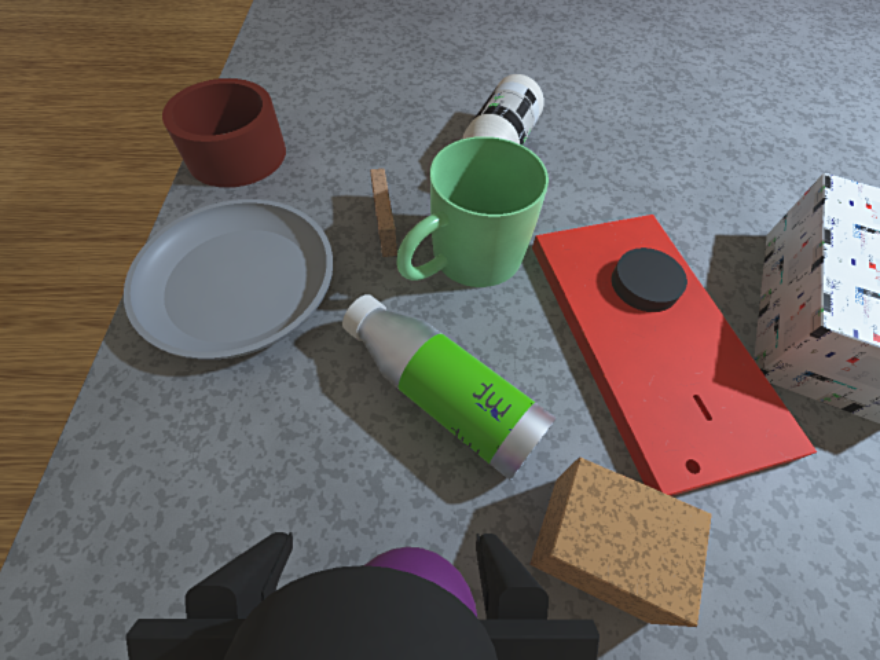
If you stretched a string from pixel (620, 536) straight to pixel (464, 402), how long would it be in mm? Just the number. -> 103
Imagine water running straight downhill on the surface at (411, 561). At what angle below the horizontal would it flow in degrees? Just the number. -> 51
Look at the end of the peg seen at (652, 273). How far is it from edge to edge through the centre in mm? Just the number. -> 51
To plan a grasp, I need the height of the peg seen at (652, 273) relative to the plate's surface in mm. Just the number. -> 13
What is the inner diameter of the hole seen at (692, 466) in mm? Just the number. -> 9
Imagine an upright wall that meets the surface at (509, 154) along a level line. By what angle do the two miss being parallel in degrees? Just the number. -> 0
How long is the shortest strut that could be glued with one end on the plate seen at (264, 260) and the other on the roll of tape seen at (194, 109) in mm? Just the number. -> 40
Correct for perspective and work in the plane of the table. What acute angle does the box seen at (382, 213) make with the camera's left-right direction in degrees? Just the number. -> 80
